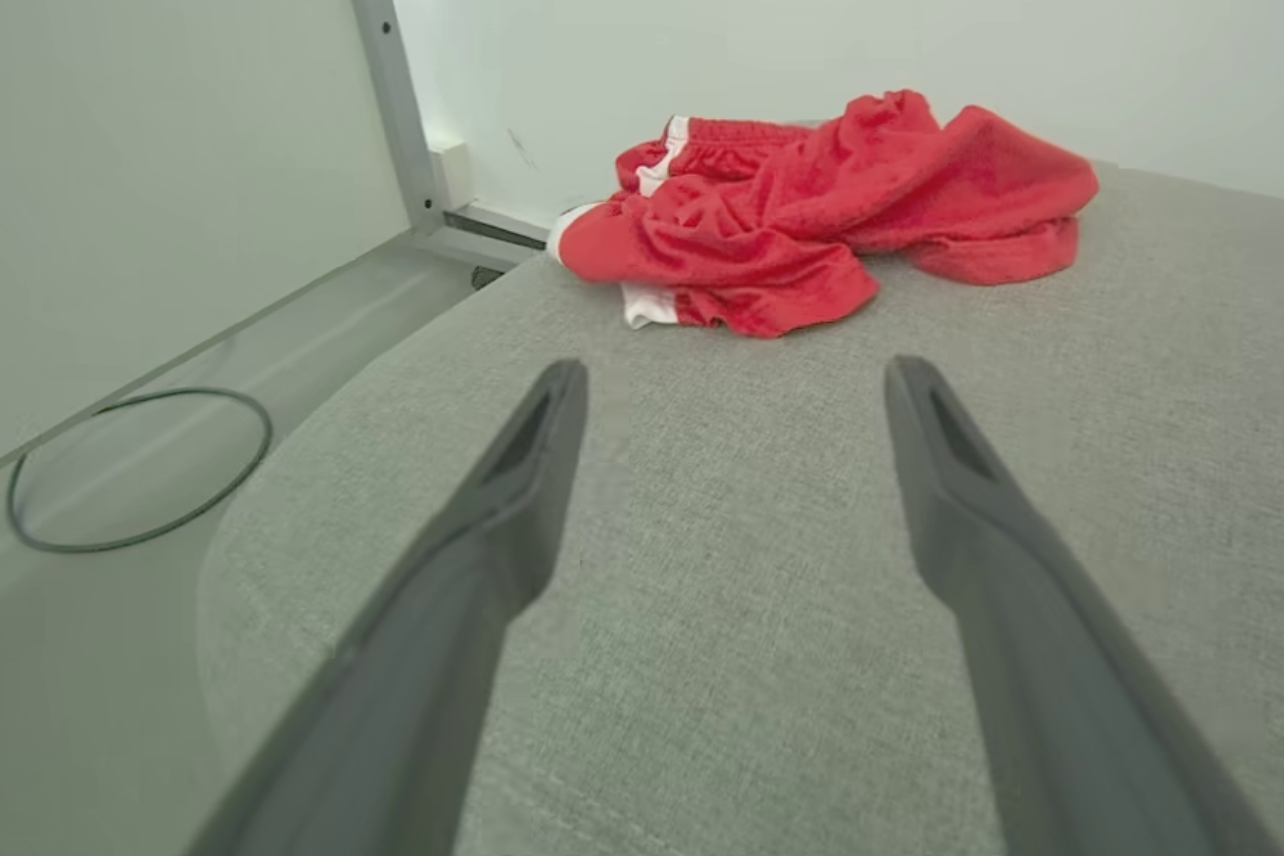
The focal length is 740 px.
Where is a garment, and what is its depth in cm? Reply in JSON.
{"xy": [821, 212], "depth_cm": 32.2}
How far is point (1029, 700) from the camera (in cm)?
6.8
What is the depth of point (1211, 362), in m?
0.289
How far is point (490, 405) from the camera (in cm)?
29.3
